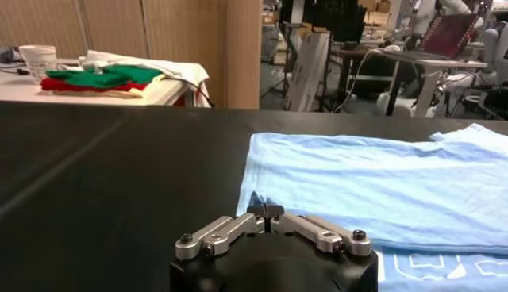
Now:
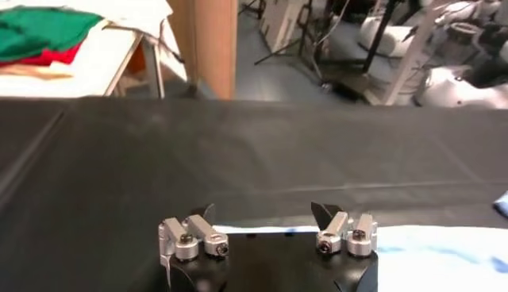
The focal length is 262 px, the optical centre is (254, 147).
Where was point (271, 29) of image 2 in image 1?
[293, 104]
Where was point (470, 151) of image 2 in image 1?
[417, 135]
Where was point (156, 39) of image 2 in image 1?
[196, 87]
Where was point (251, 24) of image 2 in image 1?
[276, 101]
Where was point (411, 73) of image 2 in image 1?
hidden
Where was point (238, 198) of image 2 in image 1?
[239, 145]
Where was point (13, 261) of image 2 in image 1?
[108, 158]
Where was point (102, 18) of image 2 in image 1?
[162, 73]
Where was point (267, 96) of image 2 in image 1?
hidden
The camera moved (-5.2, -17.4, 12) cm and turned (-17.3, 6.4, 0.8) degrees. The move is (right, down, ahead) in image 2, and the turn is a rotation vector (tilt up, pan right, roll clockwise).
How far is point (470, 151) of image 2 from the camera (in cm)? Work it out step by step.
Match in image 1: (417, 135)
Lens distortion: small
Corrected for the turn = (417, 135) rotated by (17.3, -6.4, -0.8) degrees = (386, 53)
Parallax in y = 53 - 151 = -98 px
Pixels from centre = 53 - 147 = -94 px
Depth = (focal length * move down - pixels from centre * move ahead) / parallax = (262 * (-17.4) - (-94) * 12) / (-98) = (-4558.8 - (-1128)) / (-98) = -3430.8 / (-98) = 35.0 cm
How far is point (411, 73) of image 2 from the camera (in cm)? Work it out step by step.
Match in image 1: hidden, so can't triangulate
Depth ≈ 232.2 cm
